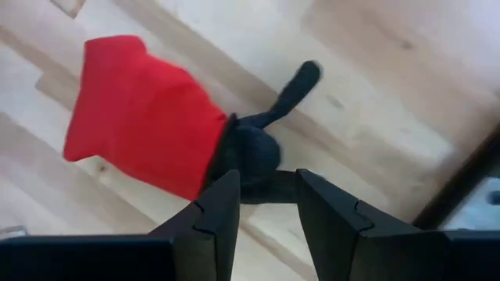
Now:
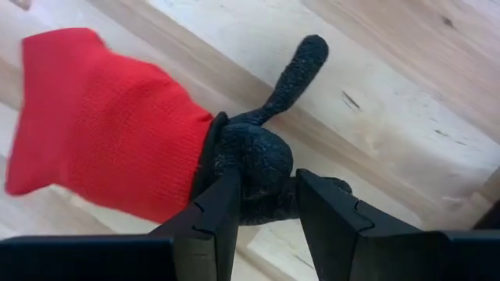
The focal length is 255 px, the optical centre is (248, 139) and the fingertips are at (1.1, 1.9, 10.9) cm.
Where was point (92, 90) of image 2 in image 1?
[138, 89]
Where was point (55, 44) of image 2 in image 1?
[112, 48]
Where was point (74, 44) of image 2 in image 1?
[127, 48]
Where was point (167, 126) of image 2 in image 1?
[191, 120]
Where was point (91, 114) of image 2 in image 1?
[136, 107]
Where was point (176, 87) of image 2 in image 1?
[200, 90]
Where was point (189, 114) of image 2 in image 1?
[208, 113]
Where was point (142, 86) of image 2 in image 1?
[175, 87]
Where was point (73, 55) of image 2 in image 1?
[126, 56]
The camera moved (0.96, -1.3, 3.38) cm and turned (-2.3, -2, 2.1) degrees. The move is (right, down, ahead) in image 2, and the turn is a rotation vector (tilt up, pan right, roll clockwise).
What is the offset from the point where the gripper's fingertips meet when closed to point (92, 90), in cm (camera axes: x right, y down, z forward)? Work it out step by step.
Same point in image 1: (138, 89)
Lens distortion: small
Without the rotation = (138, 89) rotated by (2.3, 2, -2.1) degrees = (146, 83)
Disparity in x = 146 − 92 = 54 px
Pixels from centre = 146 − 248 = -102 px
Depth = (focal length × move right − pixels from centre × move ahead) ÷ disparity = (255 × 0.96 − (-102) × 3.38) ÷ 54 = (244.8 − (-344.76)) ÷ 54 = 589.56 ÷ 54 = 10.9 cm
Right of the camera = (x − centre x) × depth ÷ focal length = (92 − 248) × 10.9 ÷ 255 = -6.7 cm
Down from the camera = (y − centre y) × depth ÷ focal length = (90 − 139) × 10.9 ÷ 255 = -2.1 cm
Offset = (right, down, depth) − fingertips = (-6.7, -2.1, 10.9) − (1.1, 1.9, 10.9) = (-7.8, -4.0, 0.0) cm
Between the fingers? no
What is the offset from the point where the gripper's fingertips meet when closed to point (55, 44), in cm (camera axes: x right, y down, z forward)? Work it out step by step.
Same point in image 1: (112, 48)
Lens distortion: small
Without the rotation = (112, 48) rotated by (2.3, 2, -2.1) degrees = (118, 43)
Disparity in x = 118 − 55 = 63 px
Pixels from centre = 118 − 248 = -130 px
Depth = (focal length × move right − pixels from centre × move ahead) ÷ disparity = (255 × 0.96 − (-130) × 3.38) ÷ 63 = (244.8 − (-439.4)) ÷ 63 = 684.2 ÷ 63 = 10.9 cm
Right of the camera ≈ -8.4 cm
Down from the camera ≈ -4.1 cm
Offset = (right, down, depth) − fingertips = (-8.4, -4.1, 10.9) − (1.1, 1.9, 10.9) = (-9.5, -6.0, 0.0) cm
Between the fingers? no
